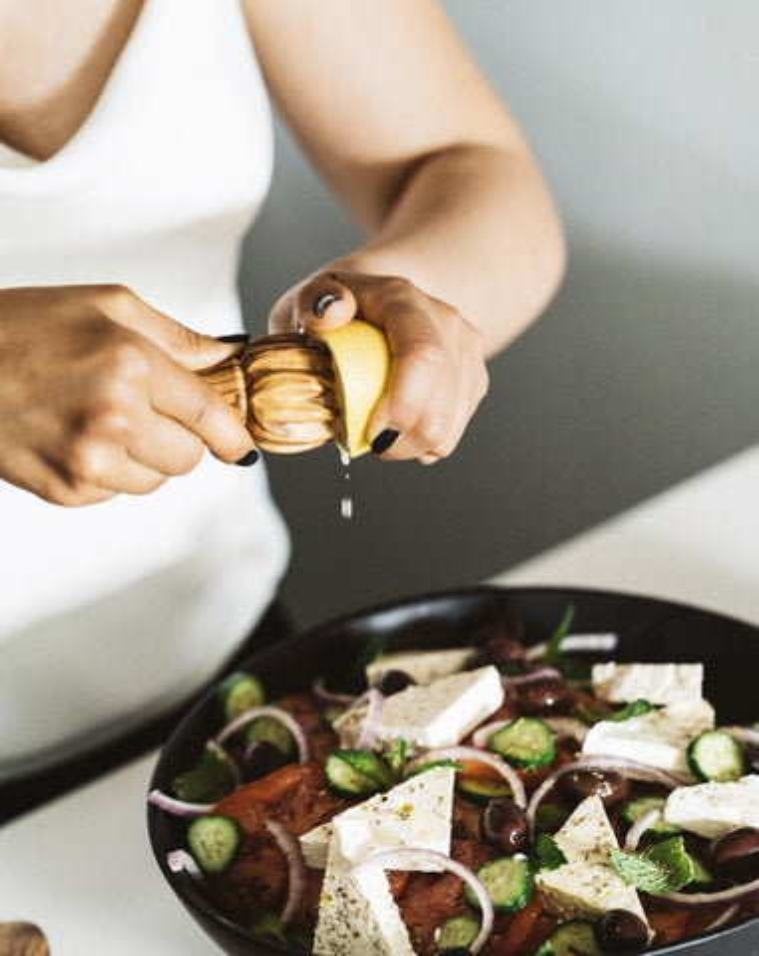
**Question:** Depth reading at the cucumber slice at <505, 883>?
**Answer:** 75.5 centimeters

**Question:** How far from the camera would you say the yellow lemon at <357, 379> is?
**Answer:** 75.4 centimeters

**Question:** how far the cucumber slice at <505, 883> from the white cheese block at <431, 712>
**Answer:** 9.4 centimeters

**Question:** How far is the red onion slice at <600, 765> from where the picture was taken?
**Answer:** 80.6 centimeters

